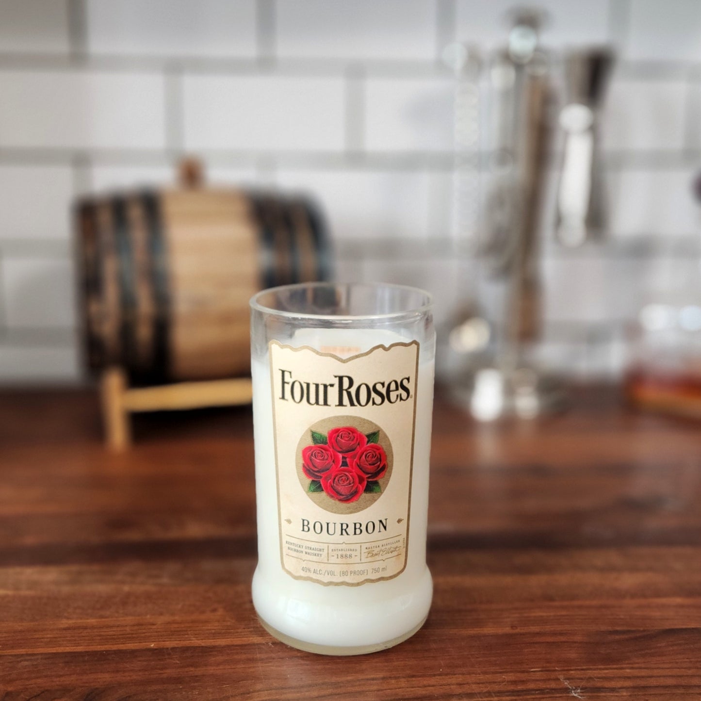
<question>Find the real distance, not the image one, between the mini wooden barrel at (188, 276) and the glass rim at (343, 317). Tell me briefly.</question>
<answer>About 30.9 centimeters apart.</answer>
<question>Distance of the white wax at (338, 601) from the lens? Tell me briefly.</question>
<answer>Approximately 53.3 centimeters.</answer>
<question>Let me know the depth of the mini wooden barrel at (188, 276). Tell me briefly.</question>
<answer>80.0 centimeters, roughly.</answer>
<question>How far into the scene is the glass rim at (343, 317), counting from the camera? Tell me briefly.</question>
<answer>Somewhere near 51.2 centimeters.</answer>
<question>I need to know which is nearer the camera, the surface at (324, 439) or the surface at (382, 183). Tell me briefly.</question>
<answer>The surface at (324, 439), I think.</answer>
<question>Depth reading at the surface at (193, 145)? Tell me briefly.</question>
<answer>Estimated at 95.4 centimeters.</answer>
